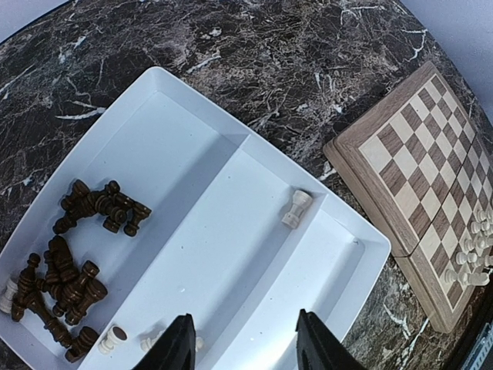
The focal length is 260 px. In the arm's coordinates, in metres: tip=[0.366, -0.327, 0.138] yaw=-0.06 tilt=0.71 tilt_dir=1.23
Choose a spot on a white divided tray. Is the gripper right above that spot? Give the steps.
White divided tray: at (212, 256)
Where the gripper would land: (212, 288)
Gap right in the image ~ 0.001 m
Gap up in the image ~ 0.027 m
Image right, in the arm's axes = (cos(yaw), sin(yaw)) = (cos(-0.06), sin(-0.06)) = (0.998, -0.060)
Image up, in the arm's axes = (-sin(yaw), cos(yaw)) = (0.060, 0.998)
Move = gap right * image right + gap up * image up = 0.001 * (0.998, -0.060) + 0.027 * (0.060, 0.998) = (0.003, 0.027) m
New position = tip + move = (0.366, -0.327) + (0.003, 0.027) = (0.369, -0.300) m
Length of the move = sqrt(0.003**2 + 0.027**2) = 0.027 m
Lined up (within 0.02 m)? 0.027 >= 0.02, so no
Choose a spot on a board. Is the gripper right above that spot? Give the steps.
Board: at (411, 159)
Where the gripper would land: (212, 288)
Gap right in the image ~ 0.217 m
Gap up in the image ~ 0.118 m
Image right, in the arm's axes = (cos(yaw), sin(yaw)) = (cos(-0.06), sin(-0.06)) = (0.998, -0.060)
Image up, in the arm's axes = (-sin(yaw), cos(yaw)) = (0.060, 0.998)
Move = gap right * image right + gap up * image up = 0.217 * (0.998, -0.060) + 0.118 * (0.060, 0.998) = (0.224, 0.105) m
New position = tip + move = (0.366, -0.327) + (0.224, 0.105) = (0.590, -0.222) m
Length of the move = sqrt(0.224**2 + 0.105**2) = 0.247 m
Lined up (within 0.02 m)? 0.247 >= 0.02, so no
